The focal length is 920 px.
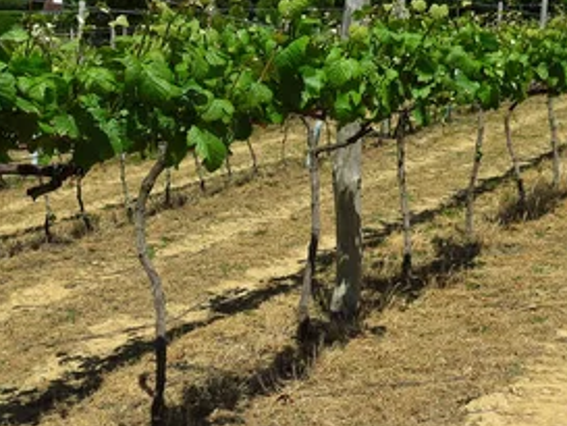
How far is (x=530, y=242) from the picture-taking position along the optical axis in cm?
1146

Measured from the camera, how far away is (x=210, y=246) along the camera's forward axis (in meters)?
12.0

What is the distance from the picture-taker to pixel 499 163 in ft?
59.9

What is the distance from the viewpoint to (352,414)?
6285 mm

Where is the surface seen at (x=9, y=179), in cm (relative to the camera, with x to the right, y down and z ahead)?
(-523, -66, 1731)

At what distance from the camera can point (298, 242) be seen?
12077 millimetres

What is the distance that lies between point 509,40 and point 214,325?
520 cm

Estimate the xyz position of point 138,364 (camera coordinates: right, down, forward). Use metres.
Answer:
(-1.20, 1.26, 7.53)

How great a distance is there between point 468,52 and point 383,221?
439cm

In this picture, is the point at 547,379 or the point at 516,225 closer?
the point at 547,379

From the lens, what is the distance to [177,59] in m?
5.30

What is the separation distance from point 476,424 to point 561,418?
58cm

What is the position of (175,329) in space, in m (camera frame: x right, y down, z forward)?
(-0.99, 1.07, 8.45)

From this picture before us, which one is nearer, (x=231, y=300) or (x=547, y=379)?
(x=547, y=379)

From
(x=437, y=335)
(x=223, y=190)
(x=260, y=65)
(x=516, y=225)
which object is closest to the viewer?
(x=260, y=65)

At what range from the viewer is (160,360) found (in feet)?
19.2

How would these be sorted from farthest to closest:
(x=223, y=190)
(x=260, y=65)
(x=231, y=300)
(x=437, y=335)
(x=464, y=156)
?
(x=464, y=156) → (x=223, y=190) → (x=231, y=300) → (x=437, y=335) → (x=260, y=65)

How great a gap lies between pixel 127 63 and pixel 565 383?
4069mm

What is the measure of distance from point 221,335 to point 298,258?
3174 mm

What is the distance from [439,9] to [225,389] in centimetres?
330

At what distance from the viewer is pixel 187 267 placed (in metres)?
10.8

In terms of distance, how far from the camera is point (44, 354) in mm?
7868

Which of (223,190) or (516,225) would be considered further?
(223,190)
